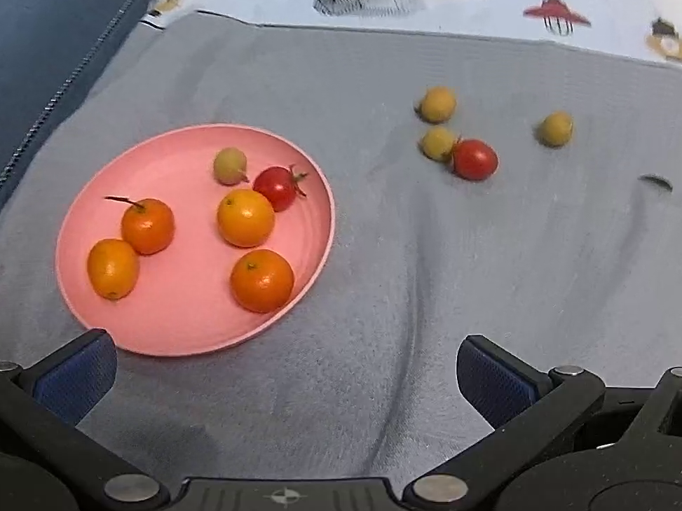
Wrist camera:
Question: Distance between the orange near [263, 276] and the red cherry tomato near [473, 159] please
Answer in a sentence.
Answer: The orange near [263, 276] and the red cherry tomato near [473, 159] are 17.9 cm apart.

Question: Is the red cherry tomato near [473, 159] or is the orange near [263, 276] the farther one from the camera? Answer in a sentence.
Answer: Of the two, the red cherry tomato near [473, 159] and the orange near [263, 276], the farther is the red cherry tomato.

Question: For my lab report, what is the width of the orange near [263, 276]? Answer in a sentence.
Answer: The physical width of the orange near [263, 276] comes out to 3.9 cm.

